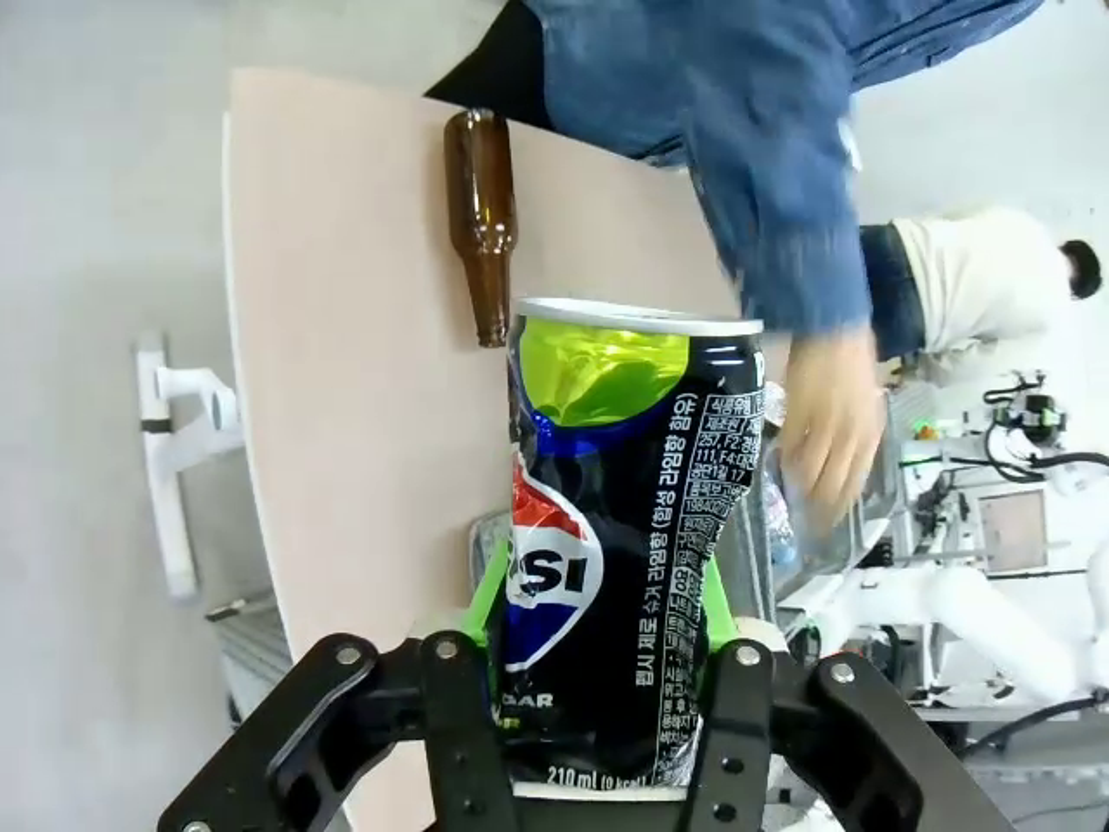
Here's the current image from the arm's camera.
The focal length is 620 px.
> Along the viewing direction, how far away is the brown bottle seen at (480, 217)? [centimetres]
around 48.2 centimetres
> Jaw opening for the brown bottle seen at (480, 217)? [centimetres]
around 5.5 centimetres
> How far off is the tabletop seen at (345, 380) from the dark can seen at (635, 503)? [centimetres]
around 36.2 centimetres
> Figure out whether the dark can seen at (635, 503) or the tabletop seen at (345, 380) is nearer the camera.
the dark can
